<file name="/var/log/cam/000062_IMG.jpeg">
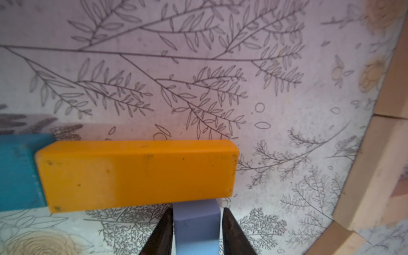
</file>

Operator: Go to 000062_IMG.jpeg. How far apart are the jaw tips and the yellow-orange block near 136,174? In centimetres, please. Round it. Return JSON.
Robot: {"result_cm": 5}
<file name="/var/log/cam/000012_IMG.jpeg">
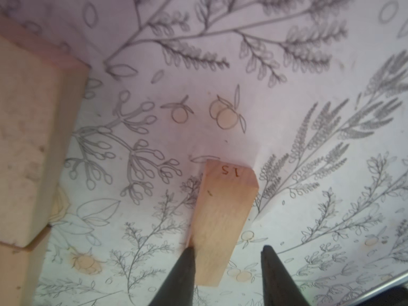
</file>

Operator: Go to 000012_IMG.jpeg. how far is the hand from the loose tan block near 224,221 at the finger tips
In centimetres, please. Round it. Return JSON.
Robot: {"result_cm": 2}
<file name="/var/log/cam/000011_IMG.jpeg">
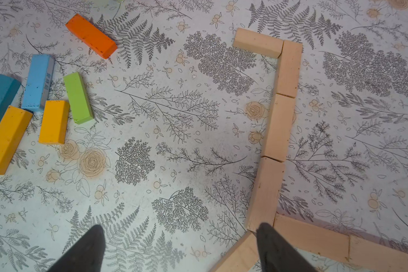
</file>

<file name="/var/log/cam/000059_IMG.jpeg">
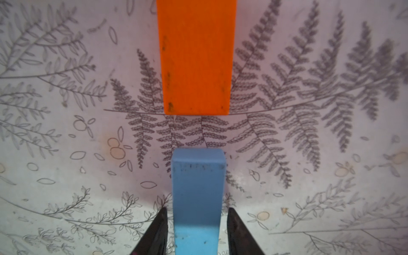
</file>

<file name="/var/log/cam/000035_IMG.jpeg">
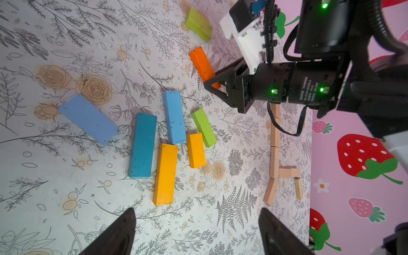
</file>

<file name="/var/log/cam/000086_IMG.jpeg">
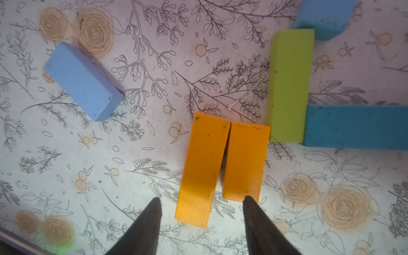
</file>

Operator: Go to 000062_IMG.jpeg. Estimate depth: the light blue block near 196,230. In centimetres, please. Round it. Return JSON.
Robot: {"result_cm": 8}
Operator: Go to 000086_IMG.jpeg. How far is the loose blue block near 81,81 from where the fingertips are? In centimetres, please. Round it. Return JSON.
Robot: {"result_cm": 13}
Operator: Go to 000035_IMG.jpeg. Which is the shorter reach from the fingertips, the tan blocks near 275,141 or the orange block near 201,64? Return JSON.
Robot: {"result": "orange block"}
